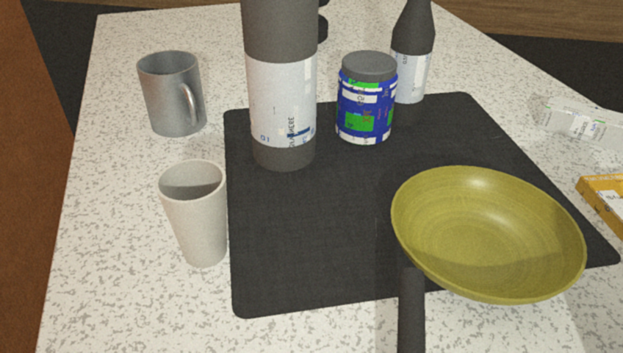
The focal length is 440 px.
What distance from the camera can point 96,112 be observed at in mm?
702

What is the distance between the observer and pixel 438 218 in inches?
20.22

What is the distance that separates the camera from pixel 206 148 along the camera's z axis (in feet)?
2.060

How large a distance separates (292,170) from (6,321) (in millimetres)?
499

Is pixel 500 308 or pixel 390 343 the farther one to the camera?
pixel 500 308

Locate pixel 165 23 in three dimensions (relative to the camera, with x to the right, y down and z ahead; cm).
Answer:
(-33.4, -34.9, 100.3)

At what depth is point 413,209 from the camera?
0.505m

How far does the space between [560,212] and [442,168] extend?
13.2cm

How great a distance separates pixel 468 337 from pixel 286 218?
9.14 inches

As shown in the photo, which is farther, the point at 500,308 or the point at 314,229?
the point at 314,229

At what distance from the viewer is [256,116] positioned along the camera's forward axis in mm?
550

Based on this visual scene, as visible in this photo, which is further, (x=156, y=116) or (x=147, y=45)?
(x=147, y=45)

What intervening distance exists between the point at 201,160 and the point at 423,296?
24.5cm

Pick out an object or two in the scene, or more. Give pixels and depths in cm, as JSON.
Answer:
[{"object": "jar", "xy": [366, 96], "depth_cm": 58.1}, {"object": "cup", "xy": [196, 215], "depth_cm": 40.4}, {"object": "mug", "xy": [173, 93], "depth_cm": 60.4}, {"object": "bowl", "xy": [488, 235], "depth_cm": 49.7}]

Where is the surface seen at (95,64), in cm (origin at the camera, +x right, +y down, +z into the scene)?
(-41.2, -21.4, 83.6)

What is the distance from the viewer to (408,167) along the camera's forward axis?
60.0 cm

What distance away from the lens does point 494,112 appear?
717 millimetres

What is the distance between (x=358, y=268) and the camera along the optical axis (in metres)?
0.463
